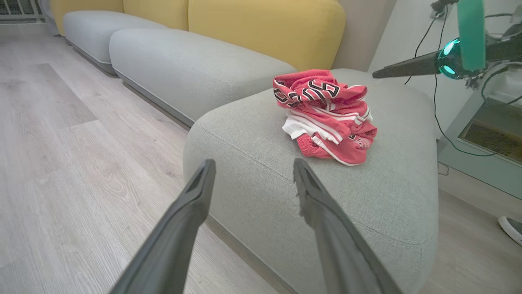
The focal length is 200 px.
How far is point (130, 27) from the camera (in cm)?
133.6
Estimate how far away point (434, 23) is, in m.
1.044
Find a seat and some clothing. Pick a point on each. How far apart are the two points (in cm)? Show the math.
Seat: at (383, 190), depth ≈ 34.5 cm
Clothing: at (330, 127), depth ≈ 35.9 cm
Difference across the image ≈ 14.2 cm
Depth difference = 35.9 - 34.5 = 1.4 cm
Straight-line distance = sqrt(difference across the image^2 + depth difference^2) = sqrt(14.2^2 + 1.4^2) = 14.3 cm
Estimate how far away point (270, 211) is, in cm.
37.4
